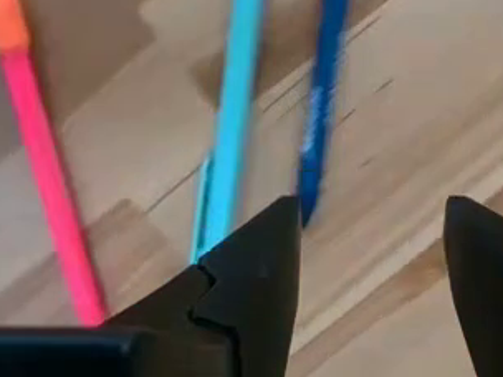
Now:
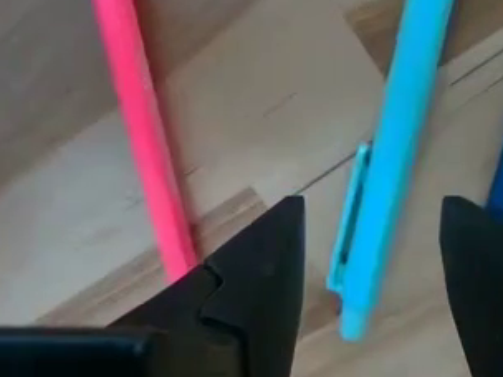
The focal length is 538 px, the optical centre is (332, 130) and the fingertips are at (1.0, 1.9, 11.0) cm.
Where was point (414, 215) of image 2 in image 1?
[247, 207]
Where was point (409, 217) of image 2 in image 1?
[244, 210]
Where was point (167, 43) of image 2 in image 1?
[59, 99]
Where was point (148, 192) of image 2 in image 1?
[48, 210]
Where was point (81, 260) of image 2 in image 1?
out of view
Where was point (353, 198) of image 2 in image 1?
[203, 197]
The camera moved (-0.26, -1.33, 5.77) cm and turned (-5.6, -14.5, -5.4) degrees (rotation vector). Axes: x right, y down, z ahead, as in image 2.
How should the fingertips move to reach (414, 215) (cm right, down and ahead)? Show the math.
Same point in image 1: (247, 207)
Lens distortion: small
With the camera's turn undone = (247, 207) rotated by (5.6, 14.5, 5.4) degrees = (380, 151)
Shift in y = 151 - 215 = -64 px
Pixels from centre = 151 - 130 = 21 px
Depth = (focal length × move down - pixels from centre × move ahead) / shift = (538 × (-1.33) - 21 × 5.77) / (-64) = (-715.54 - 121.17) / (-64) = -836.71 / (-64) = 13.1 cm
Right of the camera = (x - centre x) × depth / focal length = (414 - 332) × 13.1 / 538 = 2.0 cm
Down from the camera = (y - centre y) × depth / focal length = (215 - 130) × 13.1 / 538 = 2.1 cm
Offset = (right, down, depth) - fingertips = (2.0, 2.1, 13.1) - (1.0, 1.9, 11.0) = (1.0, 0.2, 2.1) cm
Would the fingertips close on that exact spot? no
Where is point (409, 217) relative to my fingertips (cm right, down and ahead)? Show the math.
Same point in image 1: (244, 210)
Lens distortion: small
With the camera's turn undone = (244, 210) rotated by (5.6, 14.5, 5.4) degrees = (377, 154)
Shift in y = 154 - 217 = -63 px
Pixels from centre = 154 - 130 = 24 px
Depth = (focal length × move down - pixels from centre × move ahead) / shift = (538 × (-1.33) - 24 × 5.77) / (-63) = (-715.54 - 138.48) / (-63) = -854.02 / (-63) = 13.6 cm
Right of the camera = (x - centre x) × depth / focal length = (409 - 332) × 13.6 / 538 = 1.9 cm
Down from the camera = (y - centre y) × depth / focal length = (217 - 130) × 13.6 / 538 = 2.2 cm
Offset = (right, down, depth) - fingertips = (1.9, 2.2, 13.6) - (1.0, 1.9, 11.0) = (0.9, 0.3, 2.6) cm
Would the fingertips close on that exact spot? no
